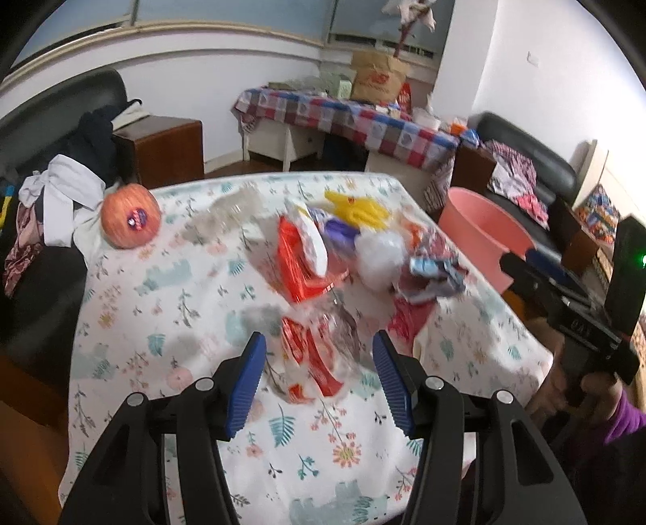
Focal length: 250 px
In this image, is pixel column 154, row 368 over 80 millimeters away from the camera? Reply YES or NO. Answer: YES
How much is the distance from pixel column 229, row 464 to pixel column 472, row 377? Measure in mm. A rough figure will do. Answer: Approximately 228 millimeters
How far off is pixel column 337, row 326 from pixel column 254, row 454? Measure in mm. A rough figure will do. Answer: Approximately 111 millimeters
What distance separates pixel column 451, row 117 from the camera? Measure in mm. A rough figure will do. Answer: Approximately 1127 millimeters
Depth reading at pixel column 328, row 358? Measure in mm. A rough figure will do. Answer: Approximately 148 millimeters
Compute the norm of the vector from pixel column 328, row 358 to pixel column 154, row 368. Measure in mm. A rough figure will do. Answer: Approximately 145 millimeters
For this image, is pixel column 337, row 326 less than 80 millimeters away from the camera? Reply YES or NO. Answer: NO
